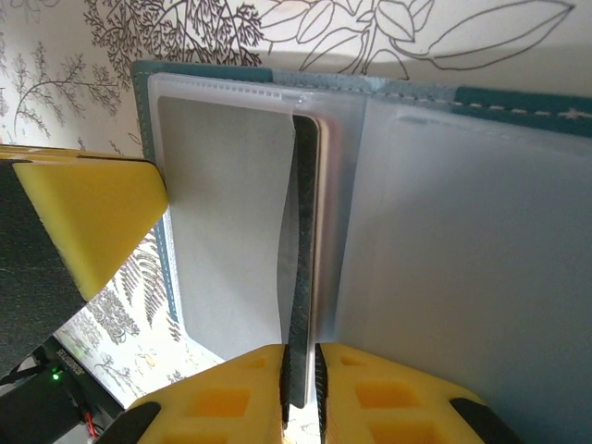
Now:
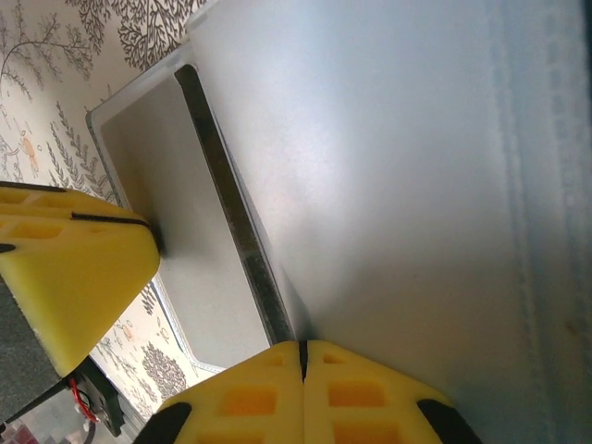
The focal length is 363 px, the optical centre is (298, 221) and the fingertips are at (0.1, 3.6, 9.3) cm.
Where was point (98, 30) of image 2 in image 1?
[128, 68]
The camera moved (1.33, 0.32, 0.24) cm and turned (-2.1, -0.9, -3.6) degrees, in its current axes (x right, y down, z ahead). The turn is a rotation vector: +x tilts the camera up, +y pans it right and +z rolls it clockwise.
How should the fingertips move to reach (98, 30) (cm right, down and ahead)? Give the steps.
In image 1: (128, 68)
Lens distortion: small
Corrected for the turn = (128, 68) rotated by (2.1, 0.9, 3.6) degrees = (143, 43)
Parallax in x = 143 − 98 = 45 px
Pixels from centre = 143 − 298 = -155 px
Depth = (focal length × move right − pixels from centre × move ahead) ÷ parallax = (363 × 1.33 − (-155) × 0.24) ÷ 45 = (482.79 − (-37.2)) ÷ 45 = 519.99 ÷ 45 = 11.6 cm
Right of the camera = (x − centre x) × depth ÷ focal length = (98 − 298) × 11.6 ÷ 363 = -6.4 cm
Down from the camera = (y − centre y) × depth ÷ focal length = (30 − 221) × 11.6 ÷ 363 = -6.1 cm
Offset = (right, down, depth) − fingertips = (-6.4, -6.1, 11.6) − (0.1, 3.6, 9.3) = (-6.5, -9.7, 2.3) cm
If I closed now, would that point be between the fingertips? no
